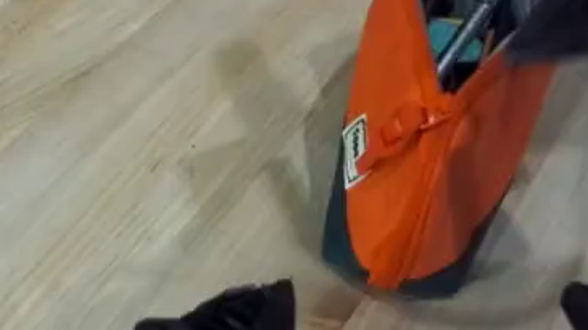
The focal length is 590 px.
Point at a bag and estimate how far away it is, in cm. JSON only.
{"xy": [434, 140], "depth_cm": 25.2}
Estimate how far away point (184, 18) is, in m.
0.404
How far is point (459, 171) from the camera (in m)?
0.264
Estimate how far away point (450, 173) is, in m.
0.257
